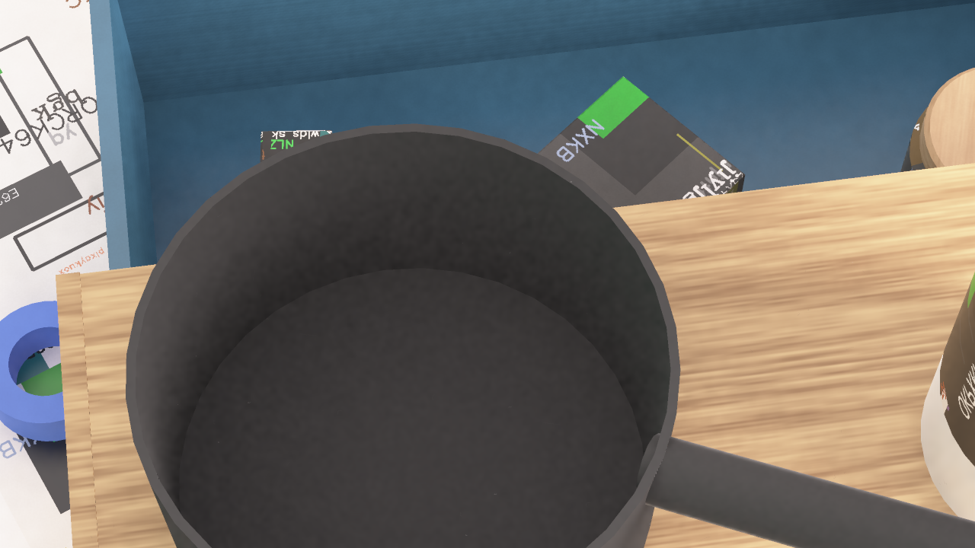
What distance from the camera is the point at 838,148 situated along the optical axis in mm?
1053

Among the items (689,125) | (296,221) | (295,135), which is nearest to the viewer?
(296,221)

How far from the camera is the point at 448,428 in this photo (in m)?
0.820

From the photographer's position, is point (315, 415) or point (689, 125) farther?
point (689, 125)

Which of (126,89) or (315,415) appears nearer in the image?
(315,415)

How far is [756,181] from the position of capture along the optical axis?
104.6 centimetres

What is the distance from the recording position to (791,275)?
851mm

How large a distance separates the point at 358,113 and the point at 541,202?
0.963ft

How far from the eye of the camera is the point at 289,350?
0.833m

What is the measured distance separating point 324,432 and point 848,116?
348 millimetres

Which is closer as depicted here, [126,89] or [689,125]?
[126,89]

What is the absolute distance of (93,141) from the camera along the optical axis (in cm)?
107.0

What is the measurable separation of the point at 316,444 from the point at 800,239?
7.47 inches

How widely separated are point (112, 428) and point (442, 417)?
114mm

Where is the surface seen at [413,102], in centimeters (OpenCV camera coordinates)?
(-3.3, -7.7, 106.5)

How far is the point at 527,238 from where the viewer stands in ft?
2.652

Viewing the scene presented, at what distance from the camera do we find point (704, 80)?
107.0 cm

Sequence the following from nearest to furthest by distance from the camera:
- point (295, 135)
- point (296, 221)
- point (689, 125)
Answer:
point (296, 221) < point (295, 135) < point (689, 125)

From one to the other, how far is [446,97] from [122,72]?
162 millimetres

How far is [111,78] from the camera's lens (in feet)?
3.066

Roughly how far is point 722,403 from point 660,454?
11.6cm

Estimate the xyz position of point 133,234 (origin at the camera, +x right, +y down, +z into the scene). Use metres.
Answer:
(-0.138, -0.016, 0.928)

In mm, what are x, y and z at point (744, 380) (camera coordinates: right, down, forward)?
(90, 37, 832)
